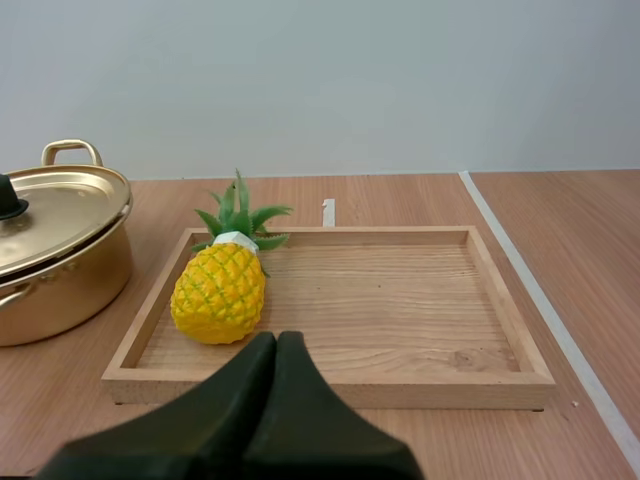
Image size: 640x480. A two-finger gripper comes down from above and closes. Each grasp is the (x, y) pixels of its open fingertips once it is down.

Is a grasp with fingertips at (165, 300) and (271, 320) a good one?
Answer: Yes

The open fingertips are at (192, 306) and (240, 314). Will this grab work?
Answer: No

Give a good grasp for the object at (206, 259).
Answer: [[164, 326], [274, 264]]

